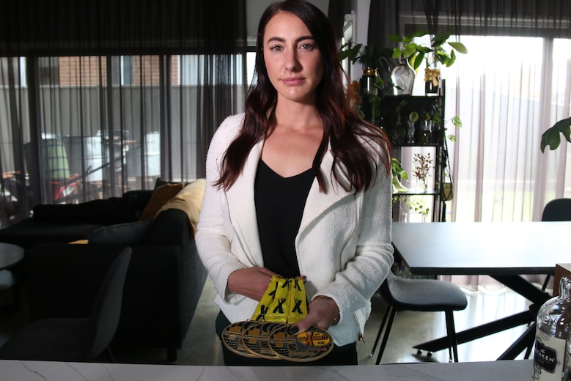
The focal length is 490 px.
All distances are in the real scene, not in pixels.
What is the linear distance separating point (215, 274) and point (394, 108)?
2.65 meters

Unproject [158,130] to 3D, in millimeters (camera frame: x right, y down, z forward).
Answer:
(-1370, -646, 5226)

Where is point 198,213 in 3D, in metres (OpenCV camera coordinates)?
(-0.56, 0.15, 3.13)

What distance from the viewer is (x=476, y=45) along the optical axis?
382 cm

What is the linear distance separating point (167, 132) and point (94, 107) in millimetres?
844

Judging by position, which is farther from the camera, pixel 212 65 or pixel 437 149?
pixel 212 65

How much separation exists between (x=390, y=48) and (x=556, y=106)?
1669 millimetres

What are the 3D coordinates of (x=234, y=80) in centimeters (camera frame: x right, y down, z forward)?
(-54, -115, 510)

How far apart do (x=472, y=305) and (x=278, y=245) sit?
2756 millimetres

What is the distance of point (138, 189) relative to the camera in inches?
210

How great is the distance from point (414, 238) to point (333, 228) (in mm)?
1312

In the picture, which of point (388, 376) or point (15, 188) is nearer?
point (388, 376)

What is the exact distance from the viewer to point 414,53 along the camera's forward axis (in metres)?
3.12

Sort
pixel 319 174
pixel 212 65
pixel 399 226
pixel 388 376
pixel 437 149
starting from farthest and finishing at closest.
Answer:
pixel 212 65
pixel 437 149
pixel 399 226
pixel 319 174
pixel 388 376

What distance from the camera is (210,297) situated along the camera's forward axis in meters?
3.56

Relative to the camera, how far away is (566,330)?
705 mm

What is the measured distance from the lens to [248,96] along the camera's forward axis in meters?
1.18

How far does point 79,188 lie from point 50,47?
1524mm

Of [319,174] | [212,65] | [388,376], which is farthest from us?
[212,65]

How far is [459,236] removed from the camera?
2.30m

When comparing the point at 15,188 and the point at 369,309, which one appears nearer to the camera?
the point at 369,309

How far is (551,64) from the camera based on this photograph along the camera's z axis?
3.88 metres

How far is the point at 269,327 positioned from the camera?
85cm
